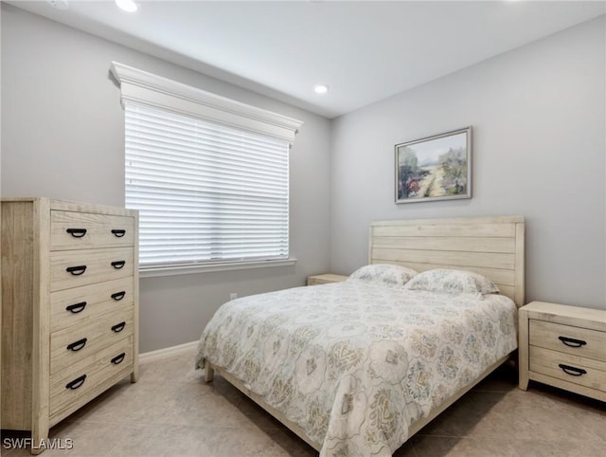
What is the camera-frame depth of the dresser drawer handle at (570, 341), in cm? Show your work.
Opposite edges: (557, 338), (586, 344)
Real size parallel to the image plane ≈ 19.8 cm
Size in pixels = √((586 − 557)² + (344 − 338)²) = 30 px
Focal length ≈ 300 px
Depth = focal length × real size ÷ size in pixels = 300 × 19.8 ÷ 30 = 198.0 cm
